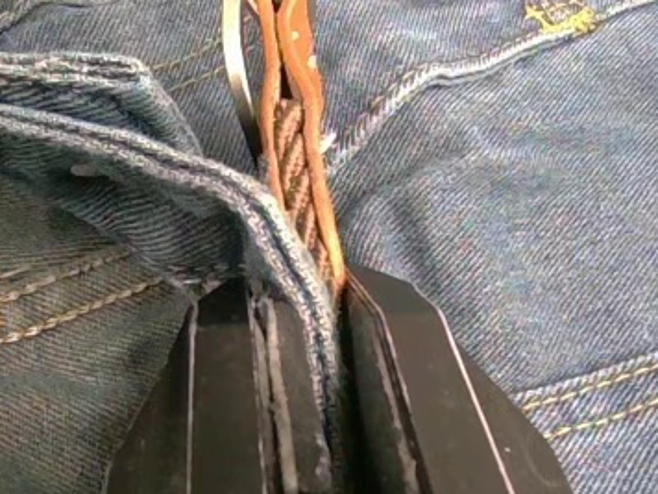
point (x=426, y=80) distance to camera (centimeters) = 15.0
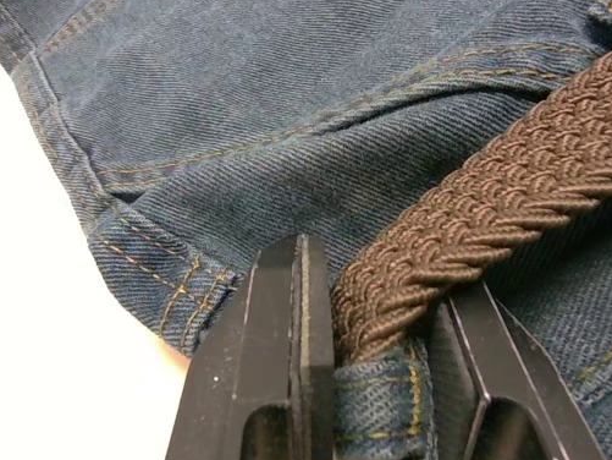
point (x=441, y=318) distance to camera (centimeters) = 6.5
